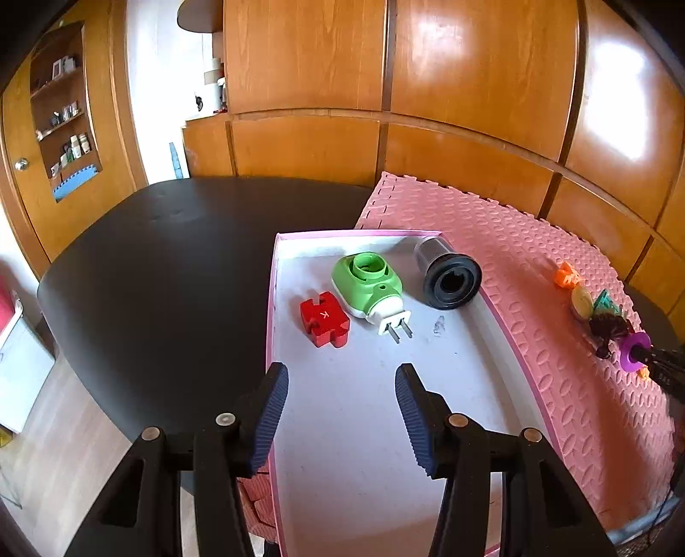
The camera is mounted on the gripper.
Measured point to point, the black table at x=171, y=266 and the surface at x=403, y=282 are 326 millimeters apart.
As far as I can tell, the black cylinder at x=449, y=279 is 225 millimeters from the camera.
From the camera's viewpoint, the closer of the red puzzle block at x=324, y=319 and the black table at x=171, y=266 is the red puzzle block.
From the lens, the surface at x=205, y=170 is about 642 millimeters away.
Comparing how far the surface at x=368, y=245 and the pink-rimmed white tray at x=462, y=386 are from the camera, the nearer is the pink-rimmed white tray at x=462, y=386.
Between the surface at x=258, y=506 and the surface at x=238, y=90, the one that comes first in depth is the surface at x=258, y=506.
Measured point to point, the pink-rimmed white tray at x=462, y=386 and the red puzzle block at x=324, y=319 are 124 millimeters apart.
Between the surface at x=203, y=346 and the surface at x=367, y=140, the one closer to the camera is the surface at x=203, y=346.
